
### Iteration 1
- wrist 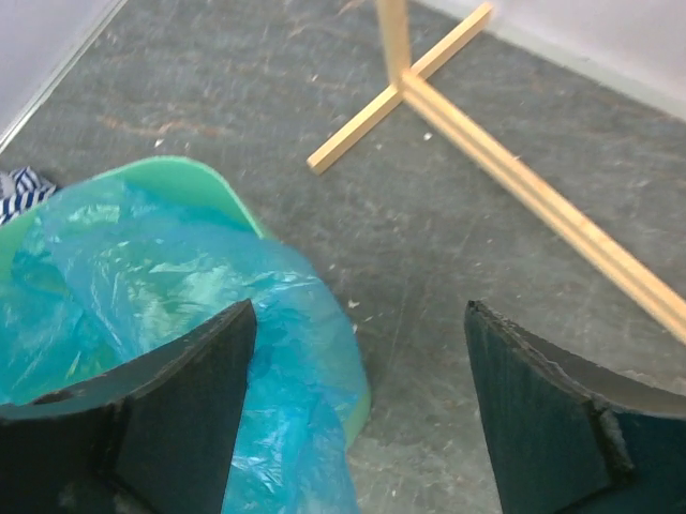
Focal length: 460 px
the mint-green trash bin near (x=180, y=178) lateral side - Left
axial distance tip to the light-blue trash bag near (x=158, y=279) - 4.1 cm

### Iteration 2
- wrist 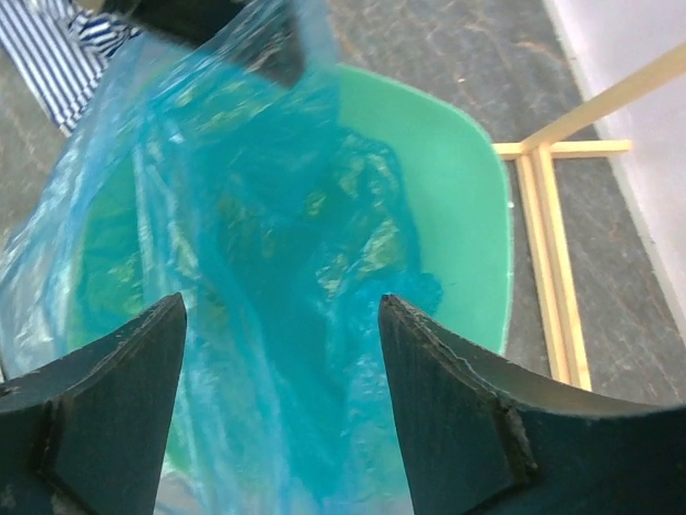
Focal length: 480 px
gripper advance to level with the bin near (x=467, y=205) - 12.2 cm
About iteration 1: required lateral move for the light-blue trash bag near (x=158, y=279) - Left
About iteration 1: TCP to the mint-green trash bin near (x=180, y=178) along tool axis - 11.3 cm
